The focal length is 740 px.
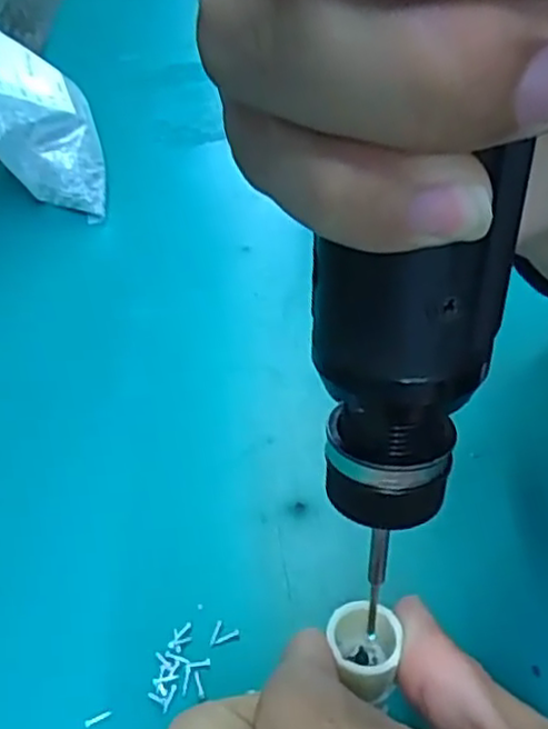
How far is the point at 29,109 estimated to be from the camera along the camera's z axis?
357mm

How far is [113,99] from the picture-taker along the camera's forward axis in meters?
0.47

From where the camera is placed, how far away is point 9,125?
0.34m

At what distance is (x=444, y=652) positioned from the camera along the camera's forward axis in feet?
0.55

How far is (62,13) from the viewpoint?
57.7cm

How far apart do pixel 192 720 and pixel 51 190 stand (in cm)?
30.1

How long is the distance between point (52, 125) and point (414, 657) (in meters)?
0.30

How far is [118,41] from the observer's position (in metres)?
0.53

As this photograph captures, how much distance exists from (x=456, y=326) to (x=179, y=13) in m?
0.52

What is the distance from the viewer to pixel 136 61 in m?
0.51

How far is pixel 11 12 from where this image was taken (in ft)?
1.92

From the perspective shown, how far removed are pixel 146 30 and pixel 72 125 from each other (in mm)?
219

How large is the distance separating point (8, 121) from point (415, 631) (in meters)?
0.29

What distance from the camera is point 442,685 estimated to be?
16.2 centimetres

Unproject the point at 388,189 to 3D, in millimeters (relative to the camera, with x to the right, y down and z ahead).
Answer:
(15, -23, 101)

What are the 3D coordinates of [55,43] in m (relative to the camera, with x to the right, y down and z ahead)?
(-0.153, -0.223, 0.533)

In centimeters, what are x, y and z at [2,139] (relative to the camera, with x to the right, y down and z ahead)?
(-12.5, -10.3, 34.7)
